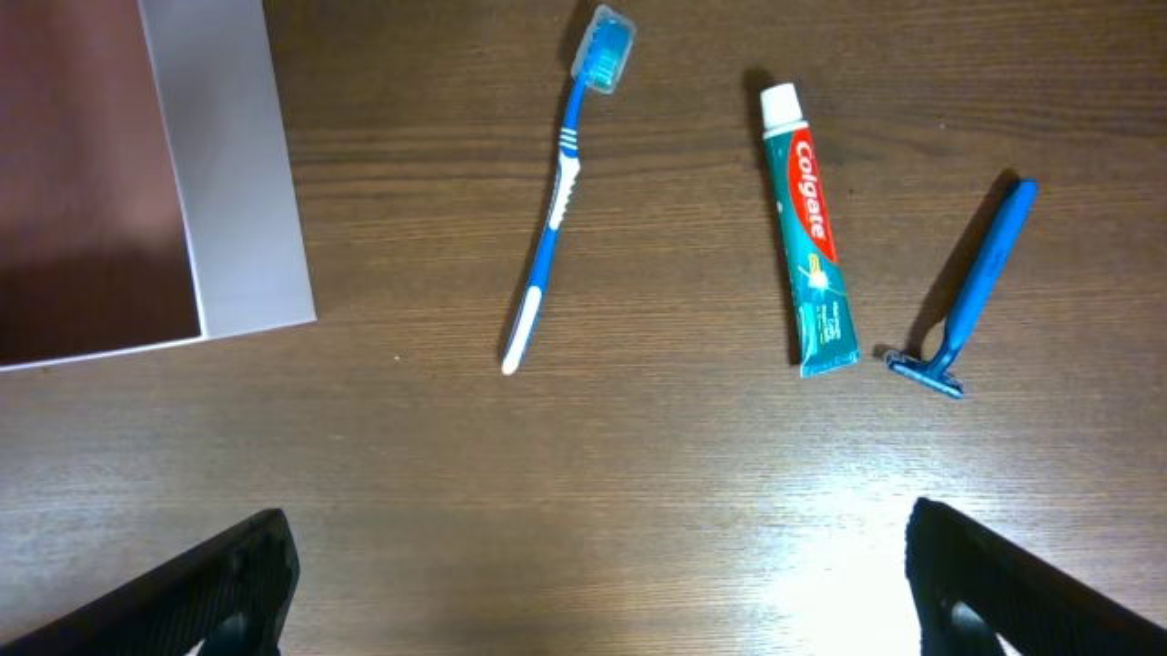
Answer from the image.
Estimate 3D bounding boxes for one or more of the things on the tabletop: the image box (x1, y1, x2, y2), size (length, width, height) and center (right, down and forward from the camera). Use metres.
1. blue white toothbrush: [501, 5, 635, 375], [0.187, 0.023, 0.016], [-0.012, -0.069, 0.306] m
2. toothpaste tube: [760, 84, 861, 377], [0.144, 0.029, 0.022], [0.112, -0.048, 0.300] m

